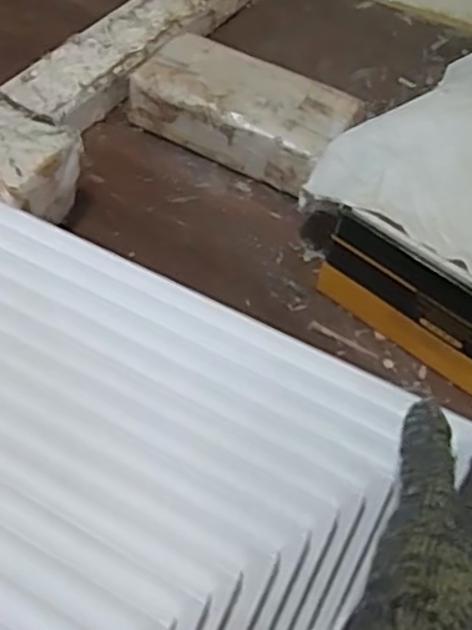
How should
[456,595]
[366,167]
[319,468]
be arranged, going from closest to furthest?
[456,595] < [319,468] < [366,167]

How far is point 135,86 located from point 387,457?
41.1 cm

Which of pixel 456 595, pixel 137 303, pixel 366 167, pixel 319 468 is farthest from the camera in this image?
pixel 366 167

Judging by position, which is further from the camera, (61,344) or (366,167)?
(366,167)

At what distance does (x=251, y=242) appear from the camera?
61.8 cm

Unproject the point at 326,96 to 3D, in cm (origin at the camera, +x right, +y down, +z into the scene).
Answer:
(8.5, -20.5, 66.1)

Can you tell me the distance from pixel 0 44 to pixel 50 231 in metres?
0.402

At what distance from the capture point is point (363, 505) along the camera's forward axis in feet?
1.331

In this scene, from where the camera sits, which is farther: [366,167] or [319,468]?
[366,167]

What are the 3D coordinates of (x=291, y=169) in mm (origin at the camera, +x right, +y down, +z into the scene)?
(49, -130, 634)

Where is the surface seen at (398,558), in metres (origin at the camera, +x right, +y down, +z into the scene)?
(0.071, 0.106, 0.347)

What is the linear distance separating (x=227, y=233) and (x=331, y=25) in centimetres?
39.2

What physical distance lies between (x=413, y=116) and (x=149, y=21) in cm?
32.3

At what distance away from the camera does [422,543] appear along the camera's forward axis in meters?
0.347

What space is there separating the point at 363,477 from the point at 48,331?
7.86 inches

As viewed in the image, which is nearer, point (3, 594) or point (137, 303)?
point (3, 594)

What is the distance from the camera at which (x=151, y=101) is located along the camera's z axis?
65.2 centimetres

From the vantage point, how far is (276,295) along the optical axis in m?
0.597

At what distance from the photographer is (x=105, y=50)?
69.8 centimetres

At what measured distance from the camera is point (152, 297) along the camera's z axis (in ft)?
1.498

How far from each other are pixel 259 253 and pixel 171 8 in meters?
0.330

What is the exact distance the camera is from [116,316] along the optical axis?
44.8cm

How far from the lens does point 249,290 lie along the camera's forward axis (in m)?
0.599
